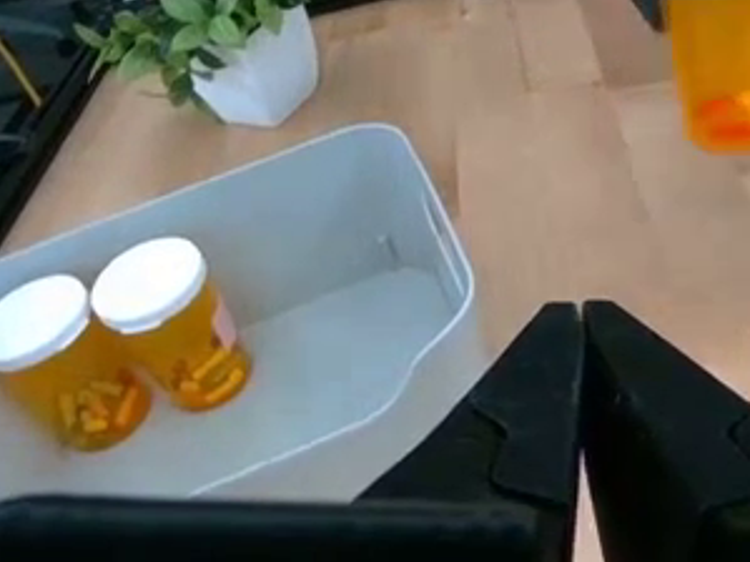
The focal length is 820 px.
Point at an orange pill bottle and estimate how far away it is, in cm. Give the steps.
Location: (156, 302)
Edge pixels: (131, 248), (210, 407)
Size in pixels = √((210 − 131)² + (407 − 248)²) = 178 px
Real size ≈ 7.6 cm
Depth = focal length × real size ÷ size in pixels = 820 × 7.6 ÷ 178 = 35.0 cm
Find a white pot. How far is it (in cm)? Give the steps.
Location: (262, 86)
Edge pixels: (217, 112), (314, 45)
Size in pixels = √((314 − 217)² + (112 − 45)²) = 118 px
Real size ≈ 7.5 cm
Depth = focal length × real size ÷ size in pixels = 820 × 7.5 ÷ 118 = 52.1 cm
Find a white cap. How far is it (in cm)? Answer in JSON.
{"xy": [33, 324], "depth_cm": 32.0}
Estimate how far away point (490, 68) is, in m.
0.53
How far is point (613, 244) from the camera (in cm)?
37.7
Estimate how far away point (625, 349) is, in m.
0.09
